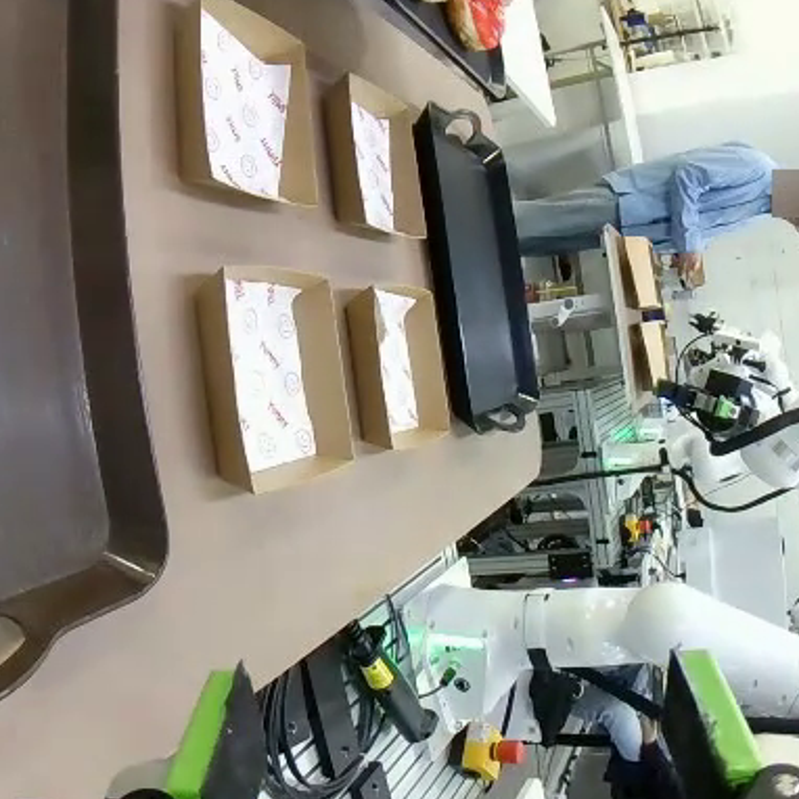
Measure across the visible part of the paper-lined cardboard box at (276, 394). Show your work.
True span ≈ 15.5 cm
Opposite edges: (261, 268), (288, 486)
Span in pixels = √((288 - 261)² + (486 - 268)²) = 220 px
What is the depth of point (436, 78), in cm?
91.8
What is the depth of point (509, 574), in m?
2.609
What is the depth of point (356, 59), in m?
0.699
